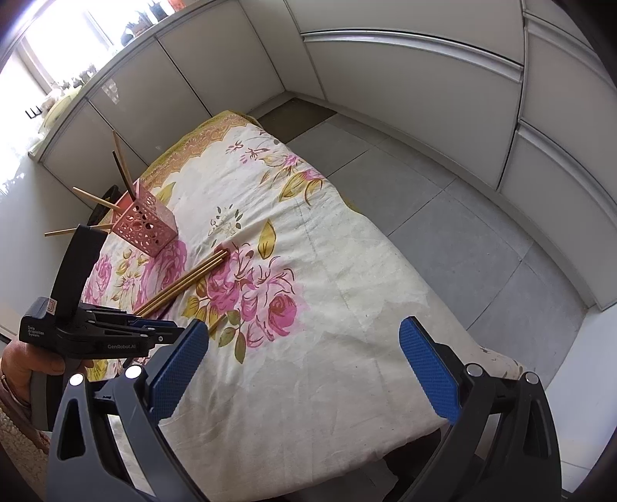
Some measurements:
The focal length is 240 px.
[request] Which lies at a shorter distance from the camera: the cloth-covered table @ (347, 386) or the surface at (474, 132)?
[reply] the cloth-covered table @ (347, 386)
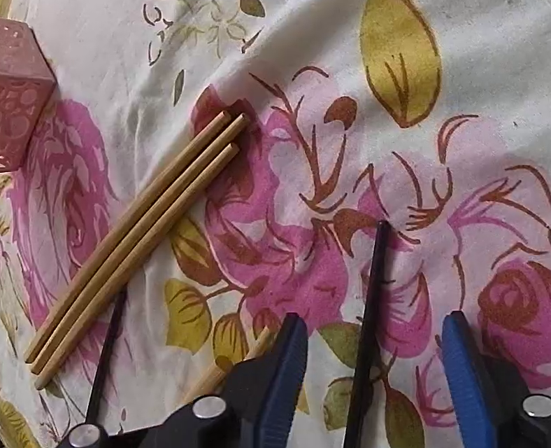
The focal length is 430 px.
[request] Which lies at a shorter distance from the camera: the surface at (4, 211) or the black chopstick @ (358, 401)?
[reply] the black chopstick @ (358, 401)
